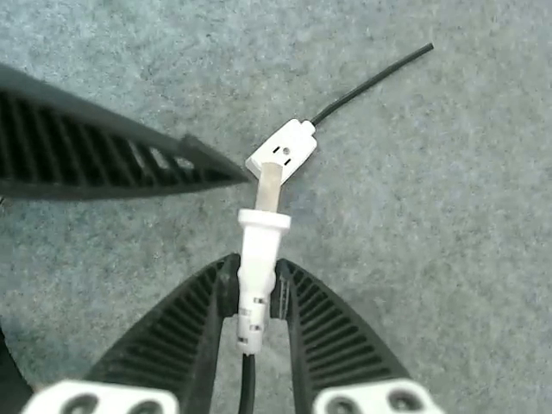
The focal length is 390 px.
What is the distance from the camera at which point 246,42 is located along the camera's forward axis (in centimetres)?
29.7

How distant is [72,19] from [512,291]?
42.2 cm

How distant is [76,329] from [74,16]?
0.214 m

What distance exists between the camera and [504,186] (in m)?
0.359

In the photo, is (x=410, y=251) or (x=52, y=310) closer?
(x=52, y=310)

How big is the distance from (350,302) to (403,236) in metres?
0.072

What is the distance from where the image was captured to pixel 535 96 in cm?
36.7

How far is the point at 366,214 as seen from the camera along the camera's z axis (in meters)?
0.323

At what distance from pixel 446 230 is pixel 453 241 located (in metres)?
0.012

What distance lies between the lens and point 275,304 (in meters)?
0.121

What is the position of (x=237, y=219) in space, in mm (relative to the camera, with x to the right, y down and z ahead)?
(-36, 9, 296)

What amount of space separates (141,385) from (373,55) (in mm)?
312

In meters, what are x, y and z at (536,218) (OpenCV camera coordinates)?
(0.238, 0.011, 0.368)

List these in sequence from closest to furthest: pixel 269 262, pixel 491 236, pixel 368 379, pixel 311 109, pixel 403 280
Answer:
pixel 368 379 → pixel 269 262 → pixel 311 109 → pixel 403 280 → pixel 491 236

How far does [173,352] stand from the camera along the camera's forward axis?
88mm

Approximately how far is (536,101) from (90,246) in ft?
1.328

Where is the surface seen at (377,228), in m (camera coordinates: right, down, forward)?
(0.078, 0.017, 0.325)

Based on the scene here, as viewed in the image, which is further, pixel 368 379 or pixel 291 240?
pixel 291 240

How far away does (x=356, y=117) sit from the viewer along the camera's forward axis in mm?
320

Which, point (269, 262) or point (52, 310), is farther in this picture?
point (52, 310)

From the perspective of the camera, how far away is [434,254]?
13.36 inches

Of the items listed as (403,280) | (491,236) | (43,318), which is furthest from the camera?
(491,236)

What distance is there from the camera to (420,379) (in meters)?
0.338
